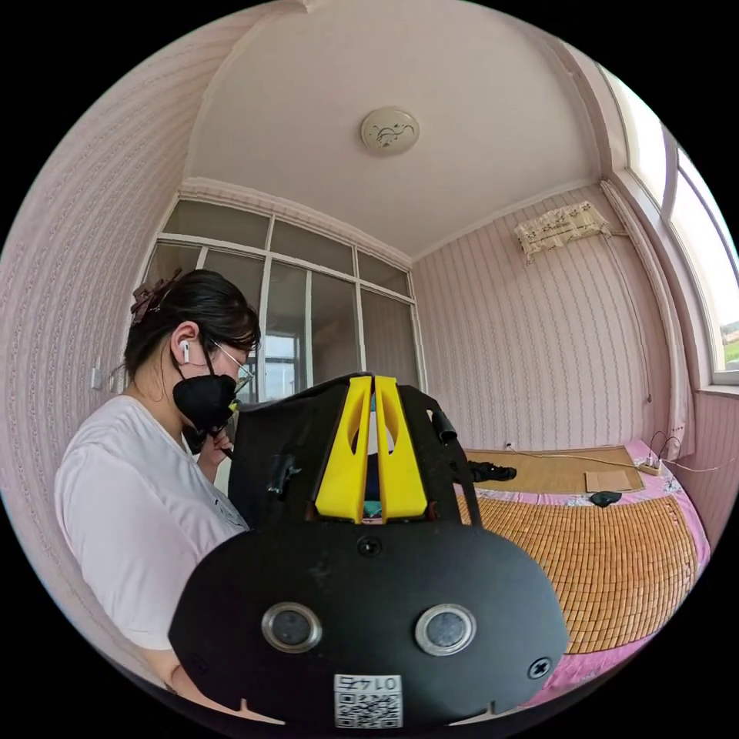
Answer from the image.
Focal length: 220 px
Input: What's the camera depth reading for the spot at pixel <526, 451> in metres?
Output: about 1.59 meters
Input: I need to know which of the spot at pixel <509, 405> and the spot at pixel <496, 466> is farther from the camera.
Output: the spot at pixel <509, 405>
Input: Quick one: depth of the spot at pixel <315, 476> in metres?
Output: about 0.07 meters
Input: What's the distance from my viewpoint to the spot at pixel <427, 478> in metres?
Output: about 0.07 meters
